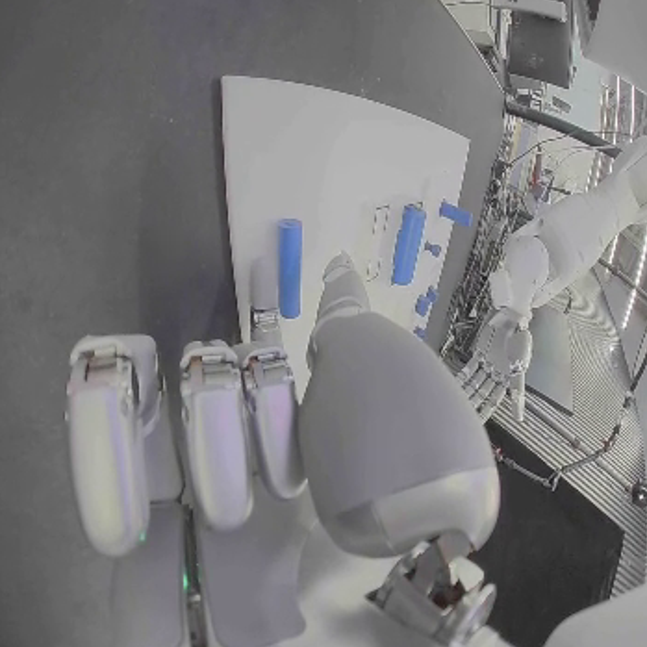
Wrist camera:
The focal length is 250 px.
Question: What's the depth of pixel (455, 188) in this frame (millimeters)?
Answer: 330 mm

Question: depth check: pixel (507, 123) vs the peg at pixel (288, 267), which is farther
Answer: pixel (507, 123)

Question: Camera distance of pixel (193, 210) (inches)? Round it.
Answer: 4 in

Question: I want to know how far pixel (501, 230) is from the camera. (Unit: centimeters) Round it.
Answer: 63 cm

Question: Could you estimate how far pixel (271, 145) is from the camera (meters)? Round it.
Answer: 0.12 m

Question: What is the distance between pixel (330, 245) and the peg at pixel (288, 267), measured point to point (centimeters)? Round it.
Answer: 5 cm

